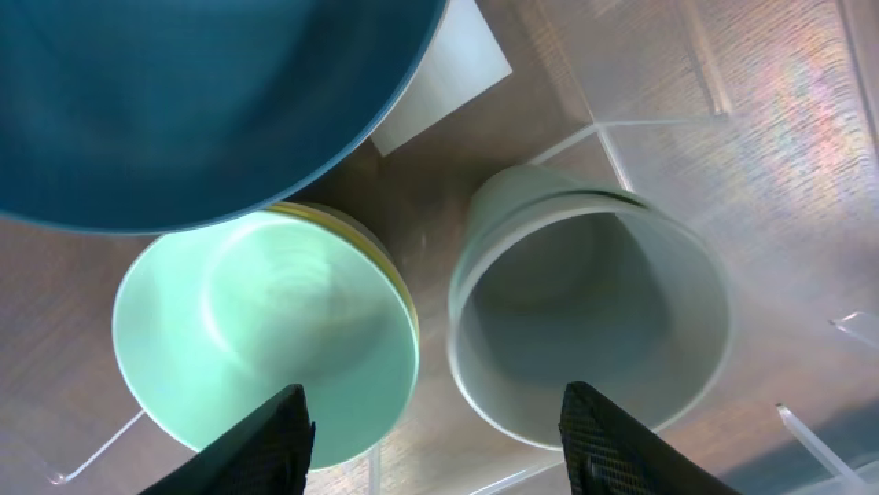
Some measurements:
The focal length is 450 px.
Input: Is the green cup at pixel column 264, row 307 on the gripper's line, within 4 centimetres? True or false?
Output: false
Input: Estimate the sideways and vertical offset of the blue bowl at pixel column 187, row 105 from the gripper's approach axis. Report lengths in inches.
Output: left by 4.0 inches; up by 1.8 inches
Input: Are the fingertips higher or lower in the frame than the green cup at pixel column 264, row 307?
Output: lower
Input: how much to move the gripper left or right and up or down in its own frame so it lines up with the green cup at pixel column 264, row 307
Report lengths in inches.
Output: left by 3.4 inches; down by 2.0 inches
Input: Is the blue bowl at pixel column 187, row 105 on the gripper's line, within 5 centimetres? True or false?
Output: false
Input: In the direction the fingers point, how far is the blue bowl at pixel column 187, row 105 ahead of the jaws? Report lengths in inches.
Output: 4.4 inches
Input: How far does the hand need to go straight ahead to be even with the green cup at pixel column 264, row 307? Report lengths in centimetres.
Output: 11.3 centimetres
